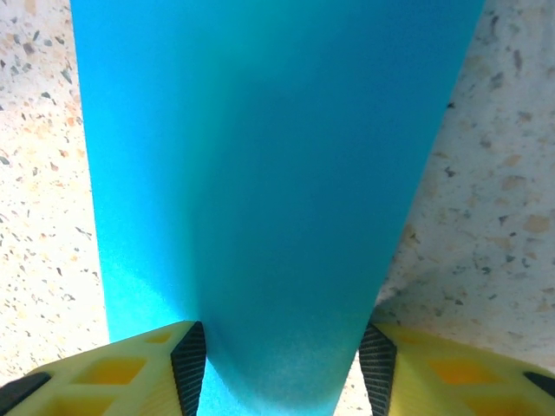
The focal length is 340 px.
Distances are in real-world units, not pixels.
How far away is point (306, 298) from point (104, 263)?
2.76 inches

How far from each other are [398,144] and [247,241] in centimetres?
4.3

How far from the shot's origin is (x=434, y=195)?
7.1cm

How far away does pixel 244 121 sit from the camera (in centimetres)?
7.6

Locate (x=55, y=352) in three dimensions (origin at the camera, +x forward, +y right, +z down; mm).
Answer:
(150, -100, 63)

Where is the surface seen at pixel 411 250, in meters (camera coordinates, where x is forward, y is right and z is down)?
(0.078, 0.031, 0.009)

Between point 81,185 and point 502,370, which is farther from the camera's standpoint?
point 81,185

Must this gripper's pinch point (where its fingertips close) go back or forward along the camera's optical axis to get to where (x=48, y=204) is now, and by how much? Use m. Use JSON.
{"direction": "forward", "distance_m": 0.018}

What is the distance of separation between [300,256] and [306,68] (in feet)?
0.142

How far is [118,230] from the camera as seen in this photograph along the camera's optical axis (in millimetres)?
104

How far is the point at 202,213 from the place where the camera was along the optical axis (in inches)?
3.51

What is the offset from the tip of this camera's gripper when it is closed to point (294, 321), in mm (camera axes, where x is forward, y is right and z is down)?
(1, 3, -4)

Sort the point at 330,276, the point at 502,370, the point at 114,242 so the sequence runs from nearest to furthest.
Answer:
the point at 502,370, the point at 330,276, the point at 114,242

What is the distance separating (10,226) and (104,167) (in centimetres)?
5.8

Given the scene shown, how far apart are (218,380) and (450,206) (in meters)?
0.091

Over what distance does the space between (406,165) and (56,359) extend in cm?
17.0

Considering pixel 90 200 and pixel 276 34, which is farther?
pixel 90 200

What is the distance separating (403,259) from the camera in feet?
0.261

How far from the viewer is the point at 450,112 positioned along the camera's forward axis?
6.4cm

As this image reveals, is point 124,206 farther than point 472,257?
Yes

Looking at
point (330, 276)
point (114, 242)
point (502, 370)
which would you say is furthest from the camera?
point (114, 242)

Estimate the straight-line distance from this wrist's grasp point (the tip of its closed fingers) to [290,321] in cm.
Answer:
0.5

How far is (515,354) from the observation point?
81 millimetres

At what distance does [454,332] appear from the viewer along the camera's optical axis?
8.3cm

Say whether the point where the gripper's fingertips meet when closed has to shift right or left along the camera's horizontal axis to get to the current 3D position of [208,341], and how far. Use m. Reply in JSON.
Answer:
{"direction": "left", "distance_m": 0.024}

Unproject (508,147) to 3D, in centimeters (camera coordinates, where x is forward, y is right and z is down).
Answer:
(6.4, 4.4, -1.2)

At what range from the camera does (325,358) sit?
0.096m
